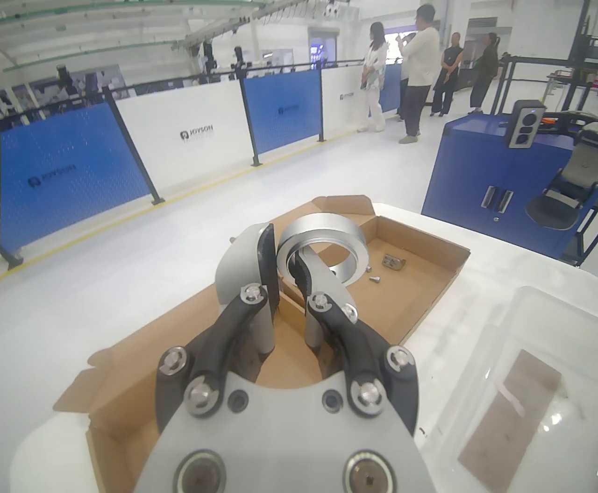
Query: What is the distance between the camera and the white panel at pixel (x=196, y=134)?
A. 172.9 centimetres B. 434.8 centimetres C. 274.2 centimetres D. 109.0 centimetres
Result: C. 274.2 centimetres
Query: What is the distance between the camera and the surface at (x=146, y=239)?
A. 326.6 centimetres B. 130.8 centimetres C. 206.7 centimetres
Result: C. 206.7 centimetres
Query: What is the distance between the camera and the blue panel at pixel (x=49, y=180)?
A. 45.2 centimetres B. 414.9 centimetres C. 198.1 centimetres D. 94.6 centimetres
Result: C. 198.1 centimetres
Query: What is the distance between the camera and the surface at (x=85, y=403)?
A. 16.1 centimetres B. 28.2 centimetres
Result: B. 28.2 centimetres
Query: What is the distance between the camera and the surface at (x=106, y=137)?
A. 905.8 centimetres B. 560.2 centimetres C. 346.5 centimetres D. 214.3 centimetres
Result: D. 214.3 centimetres
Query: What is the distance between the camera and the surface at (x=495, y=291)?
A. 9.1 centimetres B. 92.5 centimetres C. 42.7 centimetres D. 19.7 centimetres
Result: C. 42.7 centimetres
